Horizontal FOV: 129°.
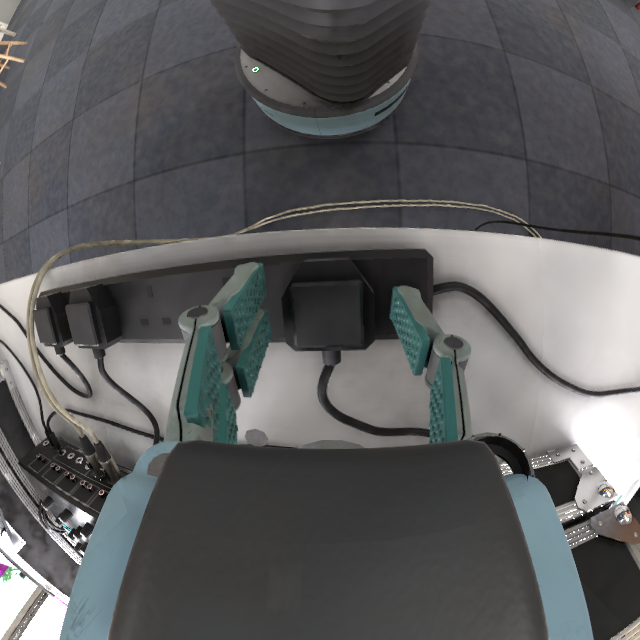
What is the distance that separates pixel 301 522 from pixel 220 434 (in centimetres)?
7.4

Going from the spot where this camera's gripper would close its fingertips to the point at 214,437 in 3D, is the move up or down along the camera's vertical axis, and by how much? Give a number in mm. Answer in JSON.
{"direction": "down", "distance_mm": 30}

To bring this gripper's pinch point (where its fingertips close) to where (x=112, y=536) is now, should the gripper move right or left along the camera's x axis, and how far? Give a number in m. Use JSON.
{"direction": "left", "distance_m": 0.037}

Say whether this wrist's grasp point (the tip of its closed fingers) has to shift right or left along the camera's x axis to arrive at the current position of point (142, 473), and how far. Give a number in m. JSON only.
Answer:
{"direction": "left", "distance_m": 0.037}

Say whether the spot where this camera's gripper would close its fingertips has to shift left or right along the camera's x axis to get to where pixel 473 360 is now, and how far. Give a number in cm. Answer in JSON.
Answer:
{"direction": "right", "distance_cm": 11.4}

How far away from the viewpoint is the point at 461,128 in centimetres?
72.3

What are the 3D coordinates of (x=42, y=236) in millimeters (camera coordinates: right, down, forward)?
(-1545, -465, 997)

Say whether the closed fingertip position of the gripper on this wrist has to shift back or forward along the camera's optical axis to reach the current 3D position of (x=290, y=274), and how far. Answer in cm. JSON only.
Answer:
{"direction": "forward", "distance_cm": 3.0}

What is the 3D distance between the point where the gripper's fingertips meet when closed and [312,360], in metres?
0.08

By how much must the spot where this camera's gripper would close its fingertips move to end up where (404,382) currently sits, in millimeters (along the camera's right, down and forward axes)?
(60, 49, 74)

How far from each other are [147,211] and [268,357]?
1.05 meters

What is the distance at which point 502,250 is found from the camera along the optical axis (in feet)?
0.56

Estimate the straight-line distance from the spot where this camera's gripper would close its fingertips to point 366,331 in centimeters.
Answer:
2.6

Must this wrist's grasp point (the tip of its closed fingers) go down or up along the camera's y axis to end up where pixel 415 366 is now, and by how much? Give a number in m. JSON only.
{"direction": "down", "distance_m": 0.019}

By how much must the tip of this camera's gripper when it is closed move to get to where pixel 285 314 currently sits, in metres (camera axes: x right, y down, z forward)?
(-0.023, -0.002, 0.017)

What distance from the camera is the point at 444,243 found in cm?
17.5

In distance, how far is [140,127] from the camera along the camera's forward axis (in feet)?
2.67

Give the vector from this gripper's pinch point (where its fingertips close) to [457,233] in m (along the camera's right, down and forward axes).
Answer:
(0.089, -0.058, 0.039)

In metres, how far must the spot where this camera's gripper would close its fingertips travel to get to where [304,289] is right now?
0.02

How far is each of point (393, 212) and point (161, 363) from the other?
2.665ft
